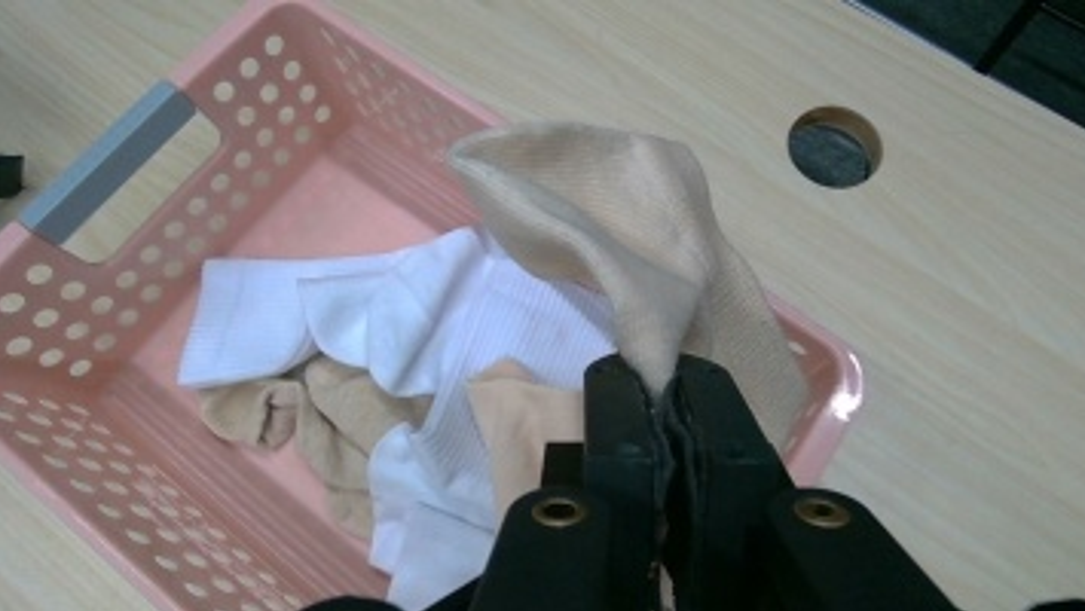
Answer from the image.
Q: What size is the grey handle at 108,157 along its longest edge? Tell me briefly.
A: Tip to tip, the grey handle at 108,157 measures about 0.08 m.
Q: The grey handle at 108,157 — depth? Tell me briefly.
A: The grey handle at 108,157 is at a depth of 0.26 m.
